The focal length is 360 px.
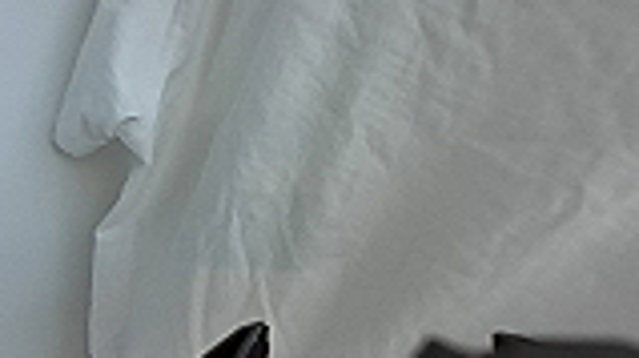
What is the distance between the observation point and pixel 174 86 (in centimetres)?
25.7

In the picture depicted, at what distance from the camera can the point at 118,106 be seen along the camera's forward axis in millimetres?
228

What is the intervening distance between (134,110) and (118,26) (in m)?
0.056

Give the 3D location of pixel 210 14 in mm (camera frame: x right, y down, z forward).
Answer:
(-74, -113, 246)

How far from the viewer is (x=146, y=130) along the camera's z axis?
241mm

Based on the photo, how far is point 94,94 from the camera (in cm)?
23.6

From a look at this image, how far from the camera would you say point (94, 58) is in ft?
0.775

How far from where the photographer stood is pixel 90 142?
0.250 m

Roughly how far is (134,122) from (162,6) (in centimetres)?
7.9

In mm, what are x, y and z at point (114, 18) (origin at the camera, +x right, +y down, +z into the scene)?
(-133, -105, 232)

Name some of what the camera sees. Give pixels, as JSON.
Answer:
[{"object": "crinkled white T-shirt", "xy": [399, 162]}]

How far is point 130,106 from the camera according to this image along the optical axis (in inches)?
9.04

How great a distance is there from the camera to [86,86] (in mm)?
239
